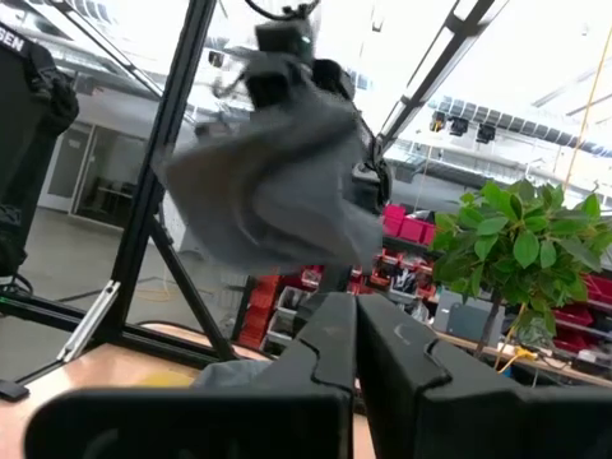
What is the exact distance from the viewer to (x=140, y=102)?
5115 mm

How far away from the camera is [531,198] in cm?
49.8

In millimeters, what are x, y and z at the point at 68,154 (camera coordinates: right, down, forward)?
(-2910, -914, 5028)

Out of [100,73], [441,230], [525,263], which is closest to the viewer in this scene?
[525,263]

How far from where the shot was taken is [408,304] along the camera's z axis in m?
2.35

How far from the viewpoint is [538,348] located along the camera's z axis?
8.445 ft

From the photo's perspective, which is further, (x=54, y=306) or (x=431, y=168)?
(x=431, y=168)

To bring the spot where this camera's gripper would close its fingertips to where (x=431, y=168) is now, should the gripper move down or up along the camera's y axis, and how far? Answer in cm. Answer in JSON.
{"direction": "up", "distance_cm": 71.3}

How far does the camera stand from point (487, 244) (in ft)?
1.55

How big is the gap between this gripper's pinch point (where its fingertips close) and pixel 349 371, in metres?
0.05

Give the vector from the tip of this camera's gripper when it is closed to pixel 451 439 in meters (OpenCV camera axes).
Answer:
(0.004, 0.005, -0.062)

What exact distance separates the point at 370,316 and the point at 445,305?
2.48 m

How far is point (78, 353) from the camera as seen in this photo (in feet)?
2.19

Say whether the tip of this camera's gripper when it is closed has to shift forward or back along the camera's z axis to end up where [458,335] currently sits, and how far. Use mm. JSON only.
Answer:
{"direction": "forward", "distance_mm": 2167}

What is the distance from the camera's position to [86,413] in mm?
33

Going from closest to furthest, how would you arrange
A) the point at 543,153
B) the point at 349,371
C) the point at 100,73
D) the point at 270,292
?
the point at 349,371
the point at 270,292
the point at 543,153
the point at 100,73

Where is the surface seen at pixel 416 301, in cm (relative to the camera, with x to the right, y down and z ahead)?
(64.3, 41.9, 236.7)

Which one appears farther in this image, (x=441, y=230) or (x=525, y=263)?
(x=441, y=230)

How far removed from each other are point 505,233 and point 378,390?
464mm

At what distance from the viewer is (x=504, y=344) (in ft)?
7.52

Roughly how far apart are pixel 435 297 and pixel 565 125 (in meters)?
2.44

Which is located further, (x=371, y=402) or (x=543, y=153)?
(x=543, y=153)

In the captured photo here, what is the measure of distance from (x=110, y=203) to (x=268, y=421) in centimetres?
560.7

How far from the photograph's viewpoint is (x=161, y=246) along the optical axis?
769 mm

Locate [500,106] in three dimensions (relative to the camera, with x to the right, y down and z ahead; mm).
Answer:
(1777, -1124, 3689)

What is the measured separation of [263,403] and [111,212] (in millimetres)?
5600

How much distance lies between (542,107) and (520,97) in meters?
0.22
